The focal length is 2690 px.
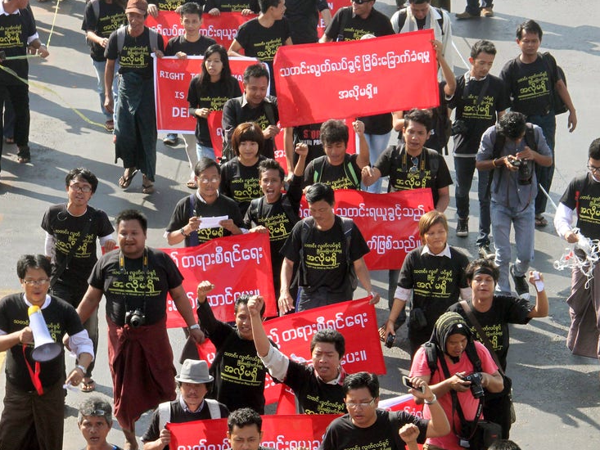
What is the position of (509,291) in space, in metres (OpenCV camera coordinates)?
(1.76, 0.56, 22.63)

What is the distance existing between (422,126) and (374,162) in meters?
3.81

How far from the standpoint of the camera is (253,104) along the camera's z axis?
2302cm

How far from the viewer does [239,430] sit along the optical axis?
14741mm

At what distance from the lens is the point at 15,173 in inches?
1093

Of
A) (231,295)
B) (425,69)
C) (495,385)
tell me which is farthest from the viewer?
(425,69)

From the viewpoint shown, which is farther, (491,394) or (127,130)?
(127,130)

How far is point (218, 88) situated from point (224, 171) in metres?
3.42

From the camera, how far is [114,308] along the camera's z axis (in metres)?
17.9

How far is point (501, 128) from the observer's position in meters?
22.2

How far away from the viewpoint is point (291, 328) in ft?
60.2

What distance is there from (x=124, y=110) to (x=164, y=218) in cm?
130

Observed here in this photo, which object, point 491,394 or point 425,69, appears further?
point 425,69

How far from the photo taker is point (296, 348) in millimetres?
18287

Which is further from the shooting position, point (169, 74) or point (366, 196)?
point (169, 74)

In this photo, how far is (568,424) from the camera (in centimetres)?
1903

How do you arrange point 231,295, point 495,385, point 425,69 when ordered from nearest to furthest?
1. point 495,385
2. point 231,295
3. point 425,69

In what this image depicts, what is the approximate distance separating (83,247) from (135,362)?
5.17 feet

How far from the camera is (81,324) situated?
17.0 meters

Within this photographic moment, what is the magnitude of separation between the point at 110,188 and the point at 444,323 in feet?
36.8

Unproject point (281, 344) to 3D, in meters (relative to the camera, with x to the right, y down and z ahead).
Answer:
(-0.12, 0.82, 18.30)

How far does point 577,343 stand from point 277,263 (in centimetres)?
238

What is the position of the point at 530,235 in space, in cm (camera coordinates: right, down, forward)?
(191, 8, 2232)
